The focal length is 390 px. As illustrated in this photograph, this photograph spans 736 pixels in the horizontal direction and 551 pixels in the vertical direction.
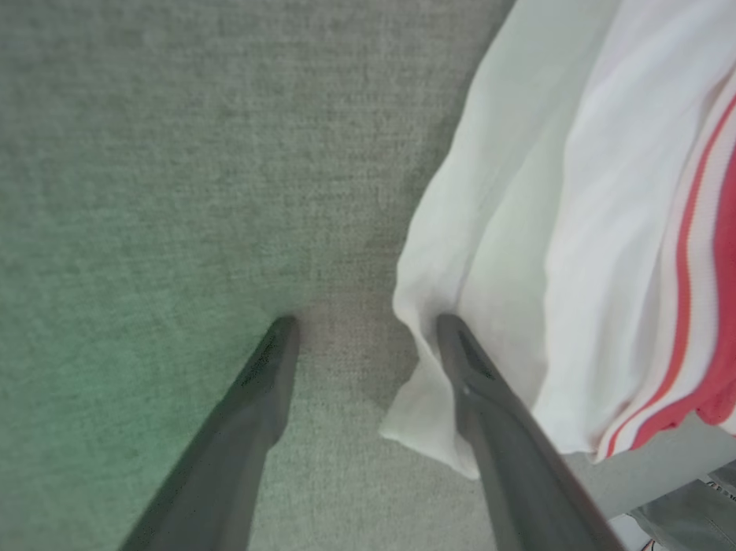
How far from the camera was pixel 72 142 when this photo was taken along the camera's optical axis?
6.4cm

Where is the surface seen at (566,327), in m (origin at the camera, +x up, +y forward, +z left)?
(-0.014, 0.107, -0.055)

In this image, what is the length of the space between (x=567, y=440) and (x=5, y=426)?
0.507 feet

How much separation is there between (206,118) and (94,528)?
0.10m

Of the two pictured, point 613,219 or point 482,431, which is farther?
point 613,219

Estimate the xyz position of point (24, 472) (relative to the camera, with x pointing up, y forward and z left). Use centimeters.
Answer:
(-4.4, 8.4, 7.6)

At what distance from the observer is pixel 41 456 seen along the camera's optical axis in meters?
0.08

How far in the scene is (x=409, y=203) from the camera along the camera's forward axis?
8.6cm

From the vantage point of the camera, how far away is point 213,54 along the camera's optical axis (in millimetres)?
65

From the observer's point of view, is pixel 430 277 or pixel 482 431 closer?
pixel 482 431

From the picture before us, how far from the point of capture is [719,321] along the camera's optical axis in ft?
0.34

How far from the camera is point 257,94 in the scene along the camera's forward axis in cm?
6.9

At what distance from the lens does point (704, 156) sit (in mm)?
94

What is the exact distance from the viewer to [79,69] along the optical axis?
0.197ft

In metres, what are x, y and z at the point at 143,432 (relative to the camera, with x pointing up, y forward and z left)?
(-0.036, 0.088, 0.051)

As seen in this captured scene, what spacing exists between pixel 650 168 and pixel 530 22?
0.05 metres

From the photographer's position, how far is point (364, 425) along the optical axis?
109 mm

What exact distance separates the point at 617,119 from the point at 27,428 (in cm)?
14.4

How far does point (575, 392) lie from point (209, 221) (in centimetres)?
11.6

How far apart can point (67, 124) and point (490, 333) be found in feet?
0.33
